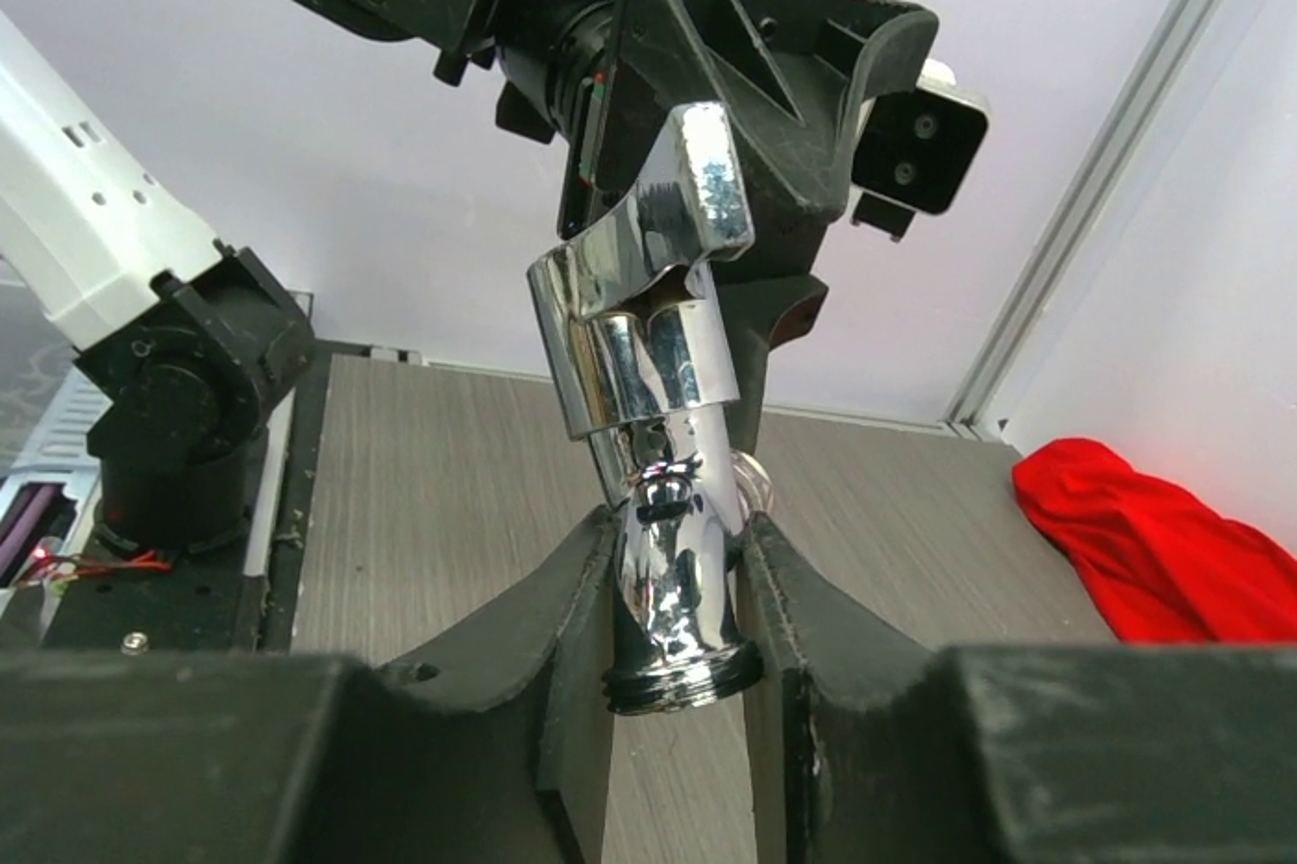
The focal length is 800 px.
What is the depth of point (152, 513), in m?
0.38
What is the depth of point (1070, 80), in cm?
77.2
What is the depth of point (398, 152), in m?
0.63
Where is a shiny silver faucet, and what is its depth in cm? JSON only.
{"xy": [624, 282], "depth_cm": 11.7}
